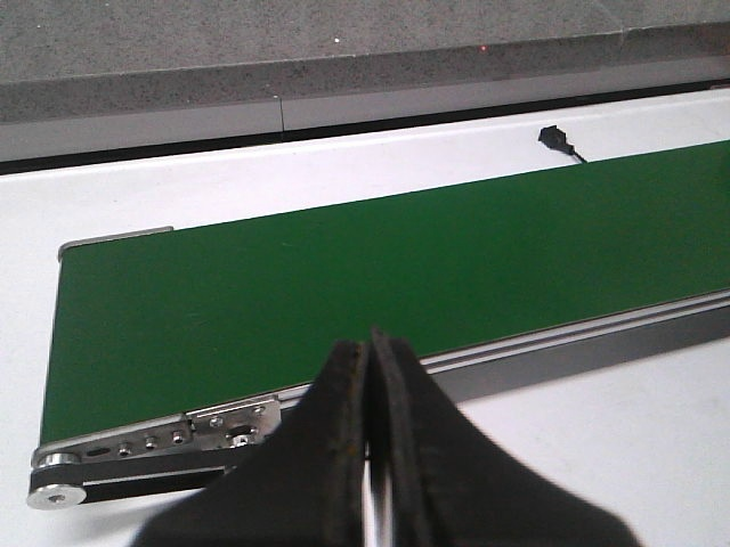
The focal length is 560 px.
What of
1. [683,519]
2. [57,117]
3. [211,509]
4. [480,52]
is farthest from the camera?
[480,52]

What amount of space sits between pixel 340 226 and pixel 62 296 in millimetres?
193

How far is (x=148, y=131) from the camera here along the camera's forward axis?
0.565 m

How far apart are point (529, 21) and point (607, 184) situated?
243mm

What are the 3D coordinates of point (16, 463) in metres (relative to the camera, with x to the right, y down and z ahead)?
(-0.225, 0.139, 0.363)

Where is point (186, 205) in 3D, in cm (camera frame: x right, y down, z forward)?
(-17.0, -4.0, 53.2)

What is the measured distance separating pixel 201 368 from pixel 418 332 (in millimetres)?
135

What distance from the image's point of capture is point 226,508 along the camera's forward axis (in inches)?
2.37

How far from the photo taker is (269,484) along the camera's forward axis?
0.066m

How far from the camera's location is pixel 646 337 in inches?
16.11

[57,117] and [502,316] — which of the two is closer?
[502,316]

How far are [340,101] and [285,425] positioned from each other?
0.538 m

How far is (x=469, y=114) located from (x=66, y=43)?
421 mm

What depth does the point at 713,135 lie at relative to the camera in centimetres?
63.8

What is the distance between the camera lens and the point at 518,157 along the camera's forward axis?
59.9 cm

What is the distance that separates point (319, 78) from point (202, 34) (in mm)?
127

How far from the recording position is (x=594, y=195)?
1.484 feet

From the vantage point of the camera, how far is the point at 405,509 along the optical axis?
71mm

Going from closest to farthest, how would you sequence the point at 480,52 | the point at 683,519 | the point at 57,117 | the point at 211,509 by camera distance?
the point at 211,509, the point at 683,519, the point at 57,117, the point at 480,52

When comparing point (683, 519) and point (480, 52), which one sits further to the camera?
point (480, 52)

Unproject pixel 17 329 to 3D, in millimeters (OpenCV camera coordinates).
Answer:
(-267, 63, 433)

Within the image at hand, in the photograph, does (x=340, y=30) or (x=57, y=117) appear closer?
(x=57, y=117)

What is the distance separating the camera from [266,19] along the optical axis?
23.34 inches
